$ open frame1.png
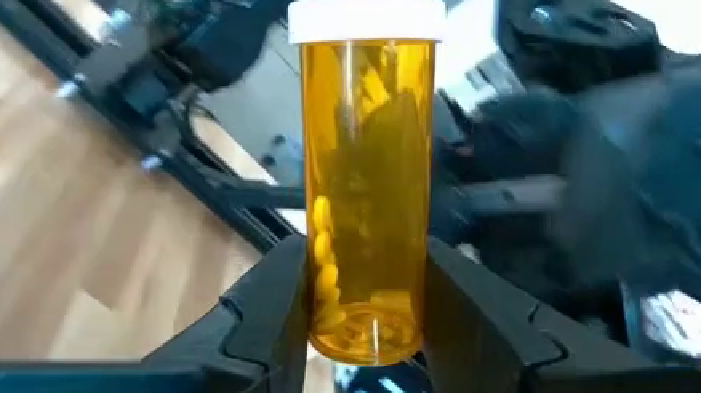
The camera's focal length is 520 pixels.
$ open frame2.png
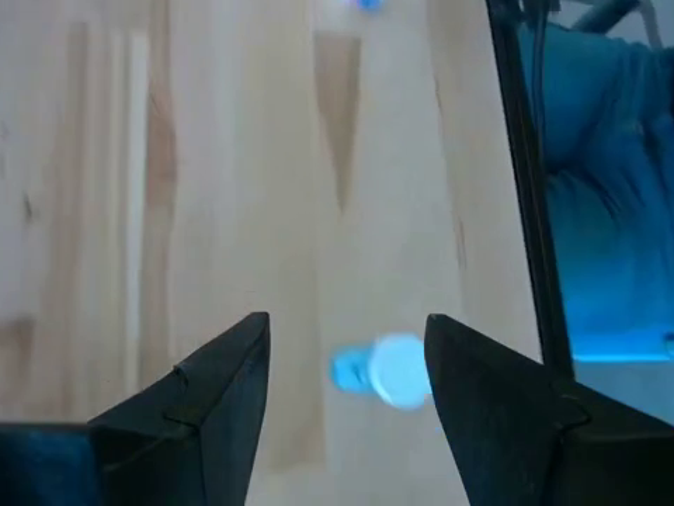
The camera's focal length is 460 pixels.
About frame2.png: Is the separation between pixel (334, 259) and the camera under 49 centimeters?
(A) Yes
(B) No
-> (A)
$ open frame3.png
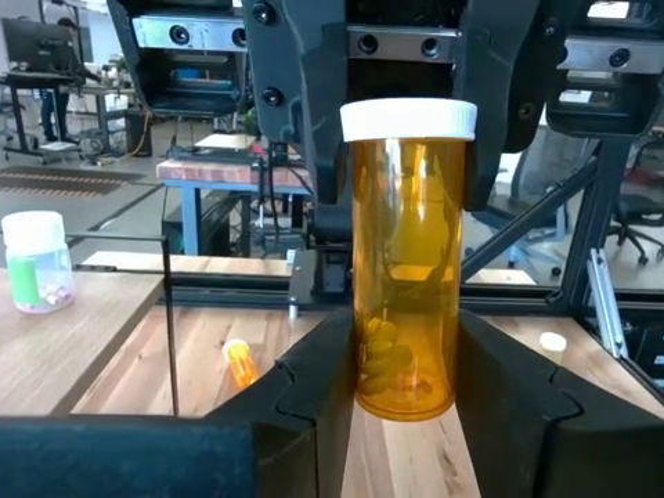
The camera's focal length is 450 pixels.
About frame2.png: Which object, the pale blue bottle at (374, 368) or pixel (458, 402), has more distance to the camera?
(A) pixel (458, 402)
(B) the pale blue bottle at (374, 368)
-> (B)
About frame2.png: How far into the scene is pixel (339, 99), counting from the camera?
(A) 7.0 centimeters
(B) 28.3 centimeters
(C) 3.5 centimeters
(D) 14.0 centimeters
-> (B)
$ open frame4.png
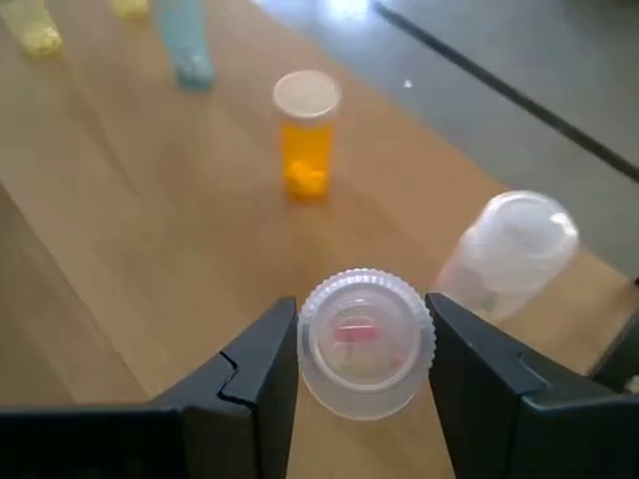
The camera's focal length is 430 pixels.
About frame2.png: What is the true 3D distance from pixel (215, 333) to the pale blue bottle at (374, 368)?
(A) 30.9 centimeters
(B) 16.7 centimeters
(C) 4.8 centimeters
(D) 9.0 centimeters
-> (D)
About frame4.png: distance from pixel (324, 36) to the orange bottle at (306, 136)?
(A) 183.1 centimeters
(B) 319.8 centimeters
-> (A)
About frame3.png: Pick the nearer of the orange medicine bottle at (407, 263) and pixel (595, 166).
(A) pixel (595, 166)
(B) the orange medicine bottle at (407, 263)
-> (B)
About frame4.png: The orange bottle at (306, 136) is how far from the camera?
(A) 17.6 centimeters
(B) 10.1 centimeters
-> (A)
